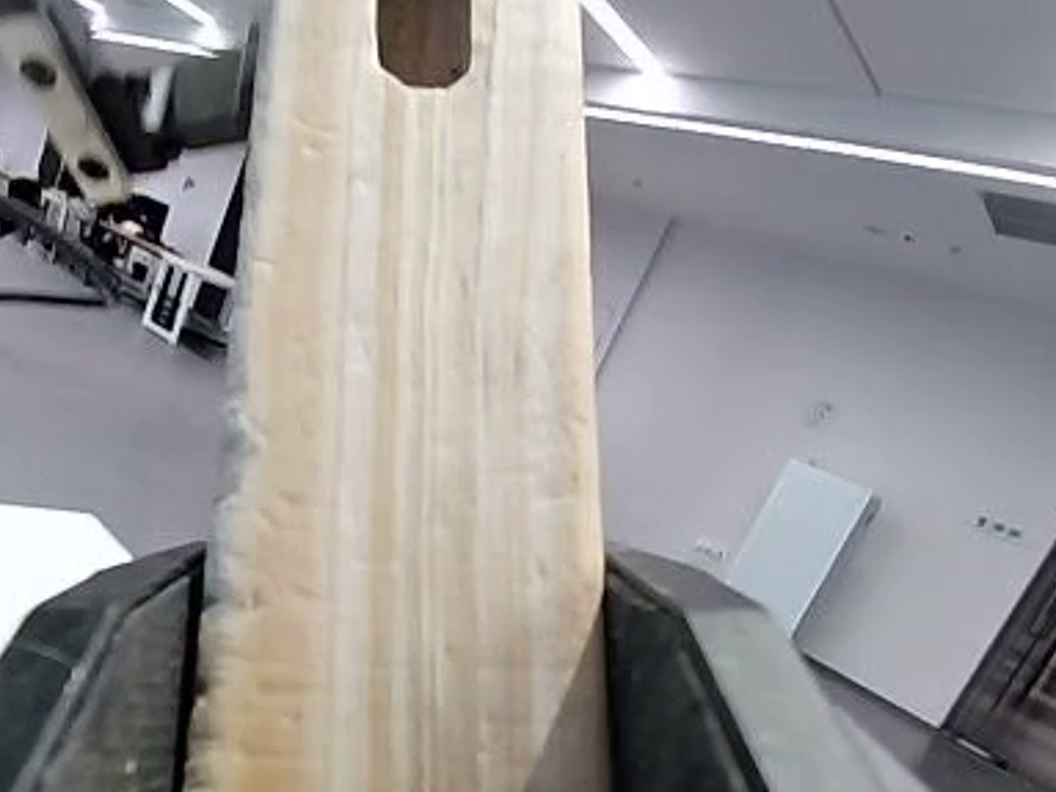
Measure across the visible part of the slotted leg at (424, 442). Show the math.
Real span ≈ 3.9 cm
Opposite edges: (235, 442), (596, 442)
Span in pixels = 596 − 235 = 361 px
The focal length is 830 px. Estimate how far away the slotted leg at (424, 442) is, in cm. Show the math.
Distance from the camera = focal length × real span / span in pixels = 830 × 3.9 / 361 = 9.0 cm
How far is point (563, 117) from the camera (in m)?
0.10
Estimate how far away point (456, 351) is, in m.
0.09
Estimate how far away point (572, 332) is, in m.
0.10
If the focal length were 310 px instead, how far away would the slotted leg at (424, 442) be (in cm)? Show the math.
Distance from the camera = focal length × real span / span in pixels = 310 × 3.9 / 361 = 3.3 cm
